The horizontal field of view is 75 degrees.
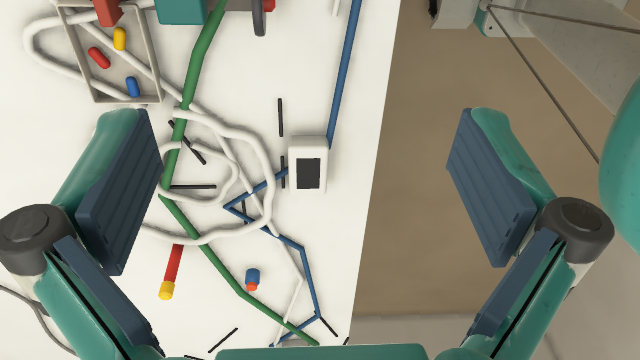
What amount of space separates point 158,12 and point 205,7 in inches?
1.95

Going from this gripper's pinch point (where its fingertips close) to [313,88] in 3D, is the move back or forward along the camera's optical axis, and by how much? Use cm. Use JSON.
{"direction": "forward", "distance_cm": 43.7}

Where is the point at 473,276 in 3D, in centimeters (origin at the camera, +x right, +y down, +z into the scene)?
(82.2, 51.7, 222.0)

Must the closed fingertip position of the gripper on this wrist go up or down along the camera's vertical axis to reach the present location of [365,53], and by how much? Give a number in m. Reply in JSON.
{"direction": "up", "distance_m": 0.151}

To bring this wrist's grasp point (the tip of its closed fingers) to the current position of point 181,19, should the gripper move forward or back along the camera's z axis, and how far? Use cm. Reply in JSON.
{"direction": "forward", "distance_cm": 31.1}

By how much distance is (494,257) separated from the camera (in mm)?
111

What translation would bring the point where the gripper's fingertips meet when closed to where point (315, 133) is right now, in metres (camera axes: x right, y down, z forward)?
(-0.003, -0.056, 0.489)

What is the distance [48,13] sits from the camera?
489 mm

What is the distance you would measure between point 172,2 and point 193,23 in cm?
2.8

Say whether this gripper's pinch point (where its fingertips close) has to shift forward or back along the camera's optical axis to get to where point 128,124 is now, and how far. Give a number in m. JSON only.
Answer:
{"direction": "back", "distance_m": 0.019}

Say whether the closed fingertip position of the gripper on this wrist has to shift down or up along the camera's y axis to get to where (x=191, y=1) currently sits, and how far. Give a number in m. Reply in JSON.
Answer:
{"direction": "up", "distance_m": 0.173}

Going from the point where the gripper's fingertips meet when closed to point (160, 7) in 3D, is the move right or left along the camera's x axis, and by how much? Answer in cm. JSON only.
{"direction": "left", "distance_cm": 16.4}

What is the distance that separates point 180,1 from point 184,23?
0.077 ft

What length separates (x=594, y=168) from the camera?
1.72 metres

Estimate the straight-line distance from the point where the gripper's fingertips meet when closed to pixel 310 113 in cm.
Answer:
47.1

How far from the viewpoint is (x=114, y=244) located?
0.10 metres

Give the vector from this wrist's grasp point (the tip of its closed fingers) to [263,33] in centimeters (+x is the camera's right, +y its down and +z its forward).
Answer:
(-5.6, -14.2, 30.6)

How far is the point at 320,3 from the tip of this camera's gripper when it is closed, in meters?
0.41

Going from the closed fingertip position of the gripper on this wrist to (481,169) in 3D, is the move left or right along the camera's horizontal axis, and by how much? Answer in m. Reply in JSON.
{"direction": "right", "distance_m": 0.050}

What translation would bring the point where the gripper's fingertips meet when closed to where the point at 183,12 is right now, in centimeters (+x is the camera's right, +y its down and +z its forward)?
(-14.1, -16.5, 30.6)
